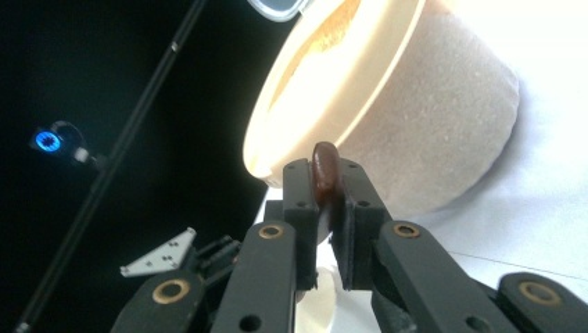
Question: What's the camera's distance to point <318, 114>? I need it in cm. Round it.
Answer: 16 cm

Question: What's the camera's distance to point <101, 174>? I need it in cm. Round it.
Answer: 107 cm

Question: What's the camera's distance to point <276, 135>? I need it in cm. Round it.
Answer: 21 cm

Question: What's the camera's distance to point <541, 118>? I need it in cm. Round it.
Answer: 20 cm

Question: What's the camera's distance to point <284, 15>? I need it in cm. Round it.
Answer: 30 cm

